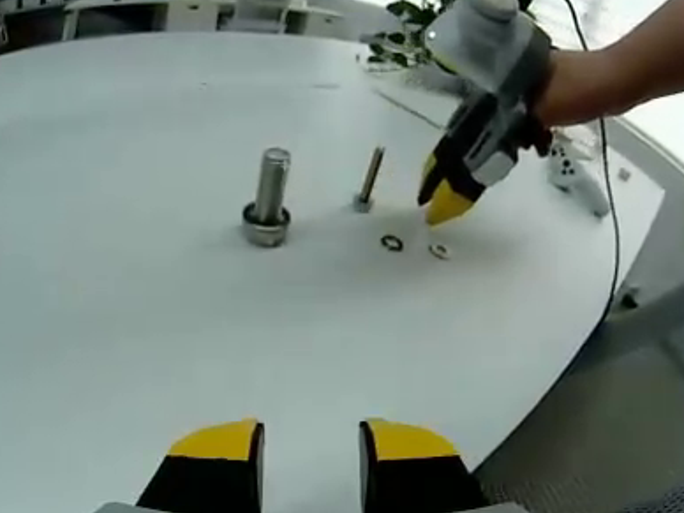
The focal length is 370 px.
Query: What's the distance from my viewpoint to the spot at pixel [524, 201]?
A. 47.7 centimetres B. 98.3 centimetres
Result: A
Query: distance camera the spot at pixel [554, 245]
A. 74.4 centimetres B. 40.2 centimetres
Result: B
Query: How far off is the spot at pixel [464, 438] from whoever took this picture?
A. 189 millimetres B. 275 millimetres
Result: A
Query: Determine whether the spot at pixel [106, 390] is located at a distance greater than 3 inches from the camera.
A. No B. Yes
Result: B
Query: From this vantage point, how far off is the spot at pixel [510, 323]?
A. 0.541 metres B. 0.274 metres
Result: B
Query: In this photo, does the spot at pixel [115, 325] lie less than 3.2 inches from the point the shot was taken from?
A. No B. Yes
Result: A
